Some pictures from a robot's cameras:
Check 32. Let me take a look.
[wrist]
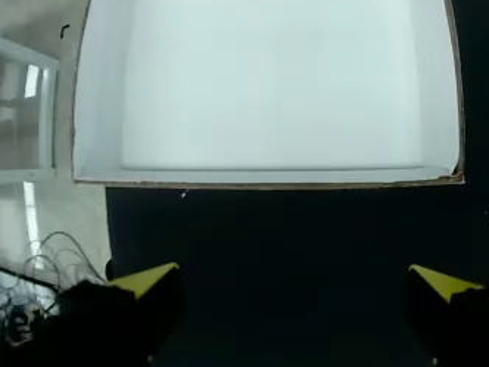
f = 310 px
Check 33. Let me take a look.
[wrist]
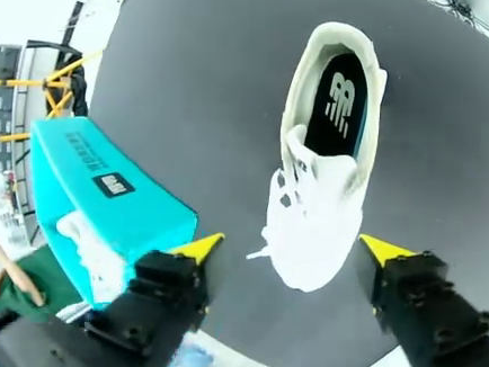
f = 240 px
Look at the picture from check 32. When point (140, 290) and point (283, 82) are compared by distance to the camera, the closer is point (140, 290).
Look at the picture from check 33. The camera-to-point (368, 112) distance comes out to 16.9 cm.
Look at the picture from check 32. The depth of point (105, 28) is 30.6 cm.
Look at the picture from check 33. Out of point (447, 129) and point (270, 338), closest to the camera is point (447, 129).
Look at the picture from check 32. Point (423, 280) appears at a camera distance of 7.9 cm.
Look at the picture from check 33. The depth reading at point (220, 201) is 34.2 cm.
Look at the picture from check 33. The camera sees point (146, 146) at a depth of 38.6 cm.
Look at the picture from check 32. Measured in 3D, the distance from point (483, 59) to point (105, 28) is 48.3 cm.
